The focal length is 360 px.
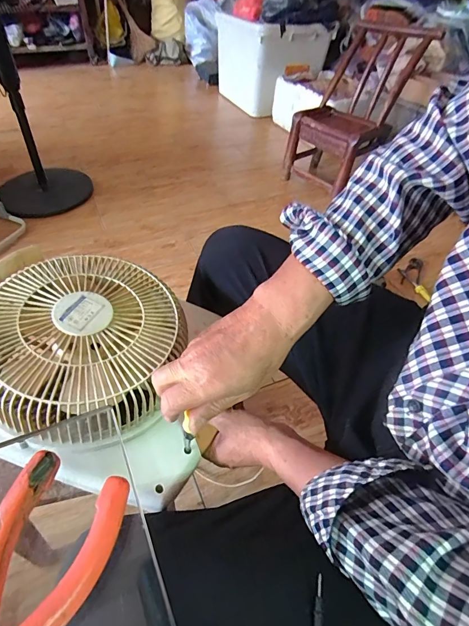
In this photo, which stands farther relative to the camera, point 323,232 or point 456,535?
point 323,232

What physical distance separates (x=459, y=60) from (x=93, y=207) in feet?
5.096

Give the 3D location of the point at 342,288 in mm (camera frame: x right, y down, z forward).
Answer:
(95, -23, 336)

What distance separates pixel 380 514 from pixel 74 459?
29.7cm

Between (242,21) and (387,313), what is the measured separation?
2123 mm

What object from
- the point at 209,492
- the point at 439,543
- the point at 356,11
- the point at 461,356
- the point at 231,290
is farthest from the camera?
the point at 356,11

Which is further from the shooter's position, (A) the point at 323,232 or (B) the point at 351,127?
(B) the point at 351,127

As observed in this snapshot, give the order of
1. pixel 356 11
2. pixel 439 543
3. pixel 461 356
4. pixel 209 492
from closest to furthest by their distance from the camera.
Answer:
1. pixel 439 543
2. pixel 461 356
3. pixel 209 492
4. pixel 356 11

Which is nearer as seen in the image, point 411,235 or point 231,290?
point 411,235

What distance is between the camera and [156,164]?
1.700 meters

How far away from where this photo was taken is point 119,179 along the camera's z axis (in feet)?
5.141

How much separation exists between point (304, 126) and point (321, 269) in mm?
1325

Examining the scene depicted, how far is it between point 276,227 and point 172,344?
1116 mm

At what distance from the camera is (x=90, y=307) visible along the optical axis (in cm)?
43.1

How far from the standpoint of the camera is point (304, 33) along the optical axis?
1.825 meters

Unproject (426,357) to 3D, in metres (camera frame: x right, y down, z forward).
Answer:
(0.151, 0.035, 0.307)

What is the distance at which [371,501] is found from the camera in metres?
0.309

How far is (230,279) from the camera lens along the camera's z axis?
1.720 feet

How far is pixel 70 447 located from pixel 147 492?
9.6cm

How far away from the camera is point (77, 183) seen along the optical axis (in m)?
1.458

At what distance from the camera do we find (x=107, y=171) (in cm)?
160.8

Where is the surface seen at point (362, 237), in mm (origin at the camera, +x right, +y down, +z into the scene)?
(113, -69, 339)

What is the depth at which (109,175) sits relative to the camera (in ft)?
5.184
